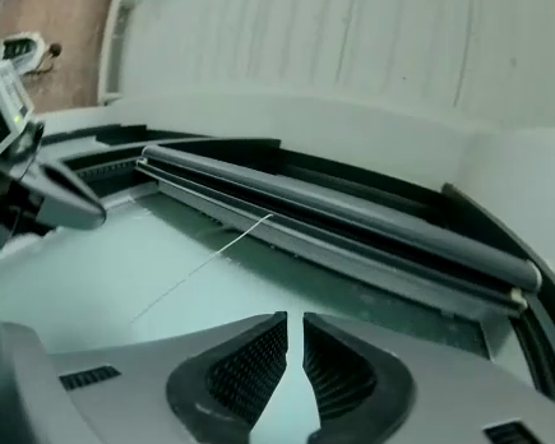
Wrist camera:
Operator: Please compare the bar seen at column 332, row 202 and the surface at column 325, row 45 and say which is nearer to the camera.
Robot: The bar seen at column 332, row 202.
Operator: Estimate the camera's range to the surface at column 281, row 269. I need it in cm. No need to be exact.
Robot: 27 cm.
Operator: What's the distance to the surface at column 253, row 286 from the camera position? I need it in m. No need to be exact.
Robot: 0.24 m.
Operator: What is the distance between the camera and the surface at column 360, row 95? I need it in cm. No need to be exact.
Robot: 97 cm.
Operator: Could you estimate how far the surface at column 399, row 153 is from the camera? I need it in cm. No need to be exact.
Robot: 74 cm.
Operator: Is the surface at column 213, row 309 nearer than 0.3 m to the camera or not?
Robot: Yep.
